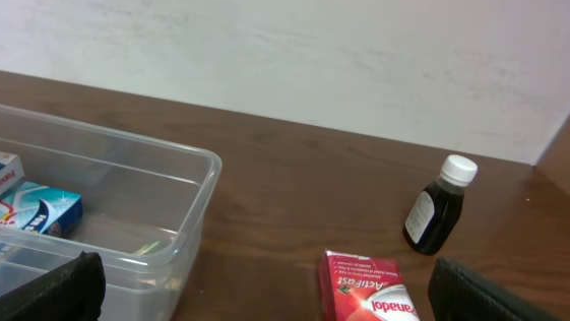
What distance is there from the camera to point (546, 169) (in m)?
0.649

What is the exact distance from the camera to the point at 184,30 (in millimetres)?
533

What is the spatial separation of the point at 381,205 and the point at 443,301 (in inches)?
14.32

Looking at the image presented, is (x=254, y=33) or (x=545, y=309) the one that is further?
(x=254, y=33)

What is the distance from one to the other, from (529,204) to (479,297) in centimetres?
56.8

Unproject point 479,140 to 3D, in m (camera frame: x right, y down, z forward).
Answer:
(0.369, -0.038, 0.647)

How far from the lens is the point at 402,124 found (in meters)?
0.626

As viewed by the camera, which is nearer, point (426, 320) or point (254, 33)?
point (426, 320)

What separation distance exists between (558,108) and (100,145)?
741 millimetres

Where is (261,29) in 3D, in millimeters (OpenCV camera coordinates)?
(-39, -213, 536)

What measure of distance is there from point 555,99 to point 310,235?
0.548m

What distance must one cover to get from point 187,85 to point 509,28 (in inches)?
21.34

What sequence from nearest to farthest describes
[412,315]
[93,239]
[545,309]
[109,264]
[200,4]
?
1. [109,264]
2. [412,315]
3. [93,239]
4. [545,309]
5. [200,4]

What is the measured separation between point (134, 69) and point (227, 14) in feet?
0.622

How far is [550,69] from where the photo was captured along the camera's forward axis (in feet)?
1.913

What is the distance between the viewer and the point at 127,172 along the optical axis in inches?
10.86

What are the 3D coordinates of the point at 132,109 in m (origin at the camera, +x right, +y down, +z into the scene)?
(-0.254, -0.085, 0.533)

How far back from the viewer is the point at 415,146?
636mm

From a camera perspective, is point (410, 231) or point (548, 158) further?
point (548, 158)

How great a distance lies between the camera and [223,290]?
11.08 inches

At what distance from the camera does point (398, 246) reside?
380mm

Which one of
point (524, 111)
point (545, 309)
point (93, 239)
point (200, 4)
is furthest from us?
point (524, 111)

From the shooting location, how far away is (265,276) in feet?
0.994
